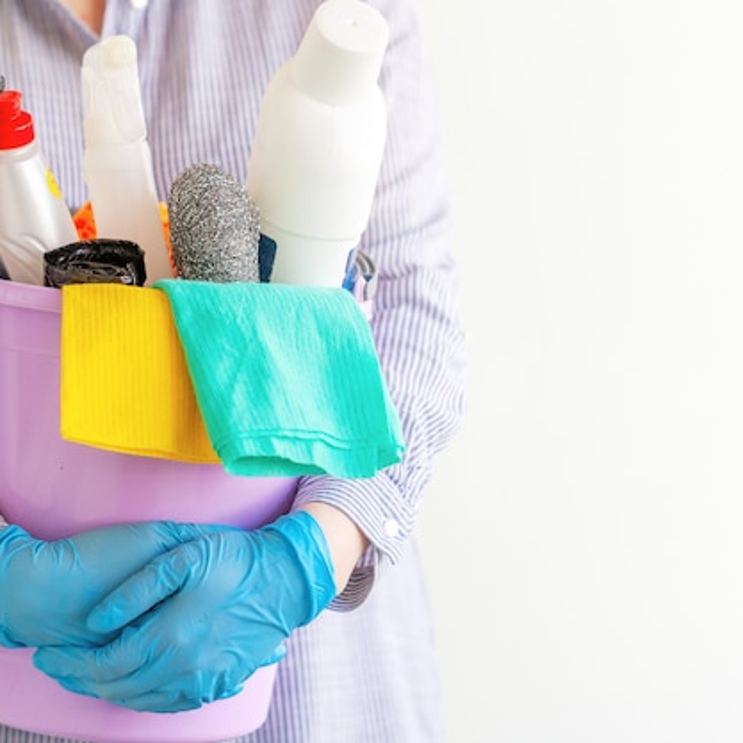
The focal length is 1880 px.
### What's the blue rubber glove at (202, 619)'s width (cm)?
9.4

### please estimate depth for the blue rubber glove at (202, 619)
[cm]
115.5

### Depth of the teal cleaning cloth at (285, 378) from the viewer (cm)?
109.5

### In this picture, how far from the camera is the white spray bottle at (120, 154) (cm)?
117.6

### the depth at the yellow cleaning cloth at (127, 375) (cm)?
109.1

